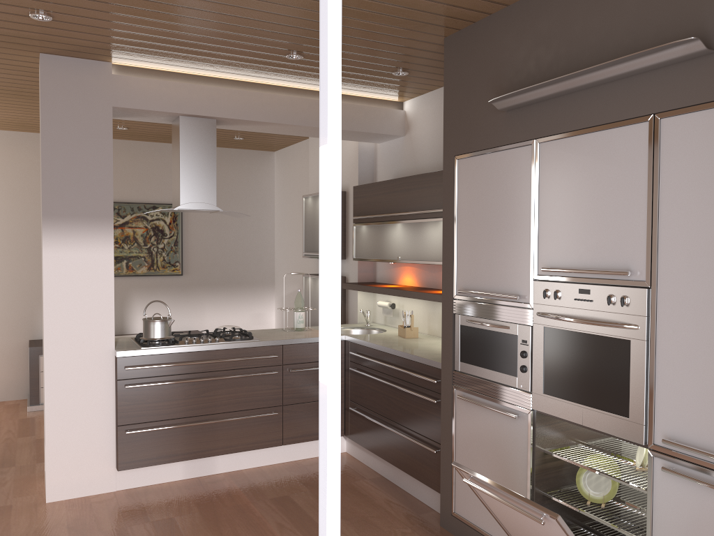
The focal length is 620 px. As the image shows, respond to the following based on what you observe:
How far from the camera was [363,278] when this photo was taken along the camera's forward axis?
5.30 m

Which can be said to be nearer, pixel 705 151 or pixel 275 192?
pixel 705 151

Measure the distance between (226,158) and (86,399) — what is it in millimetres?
3938

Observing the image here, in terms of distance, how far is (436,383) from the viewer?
3.55 m

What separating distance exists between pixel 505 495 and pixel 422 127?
2.97 m

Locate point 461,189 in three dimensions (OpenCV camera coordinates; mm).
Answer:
(555, -415, 3267)

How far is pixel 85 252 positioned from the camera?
3.81 m

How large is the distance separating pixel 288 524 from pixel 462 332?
1.47 meters

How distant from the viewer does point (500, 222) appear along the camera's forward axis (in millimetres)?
3005

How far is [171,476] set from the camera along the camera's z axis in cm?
410

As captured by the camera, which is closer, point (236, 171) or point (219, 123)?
point (219, 123)

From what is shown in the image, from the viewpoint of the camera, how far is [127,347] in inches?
158

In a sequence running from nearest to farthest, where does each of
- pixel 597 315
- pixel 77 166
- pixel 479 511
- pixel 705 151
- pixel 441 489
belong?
pixel 705 151, pixel 597 315, pixel 479 511, pixel 441 489, pixel 77 166

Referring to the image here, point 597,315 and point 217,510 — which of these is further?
point 217,510

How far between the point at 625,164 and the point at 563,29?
0.68 metres

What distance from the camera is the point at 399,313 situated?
4959 mm

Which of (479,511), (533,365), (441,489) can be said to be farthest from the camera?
(441,489)

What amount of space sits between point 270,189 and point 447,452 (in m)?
4.74

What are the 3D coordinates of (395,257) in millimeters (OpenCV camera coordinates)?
(276, -77, 4417)

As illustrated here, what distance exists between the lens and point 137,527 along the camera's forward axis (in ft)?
11.2

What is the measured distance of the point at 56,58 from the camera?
3706mm

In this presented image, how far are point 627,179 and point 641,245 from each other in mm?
262

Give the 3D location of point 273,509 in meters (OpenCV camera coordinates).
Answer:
(-0.49, 1.43, 3.67)
